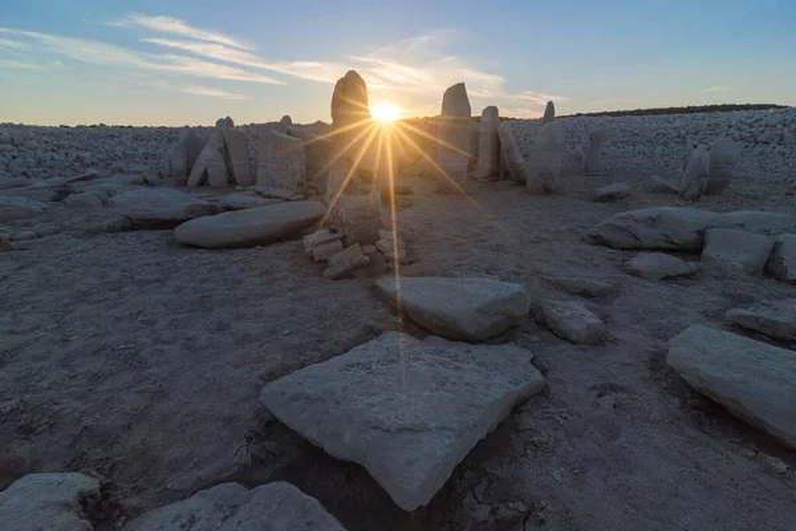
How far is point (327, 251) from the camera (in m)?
4.281
